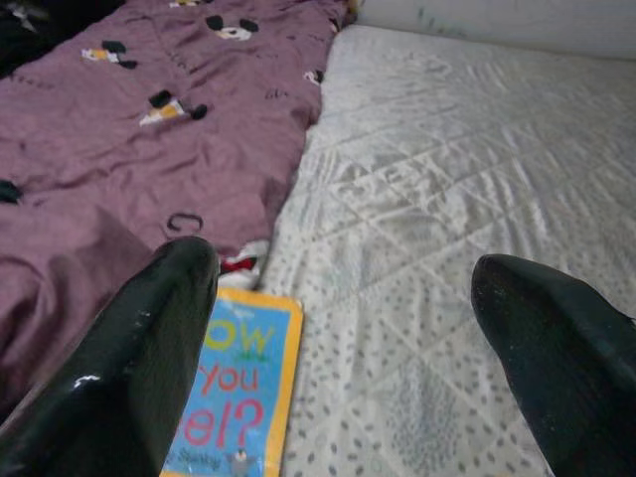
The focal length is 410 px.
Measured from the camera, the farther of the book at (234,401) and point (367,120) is point (367,120).
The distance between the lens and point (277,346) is 395 millimeters.
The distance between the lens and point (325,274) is 488 millimeters.
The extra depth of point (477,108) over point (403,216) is 300 millimeters.
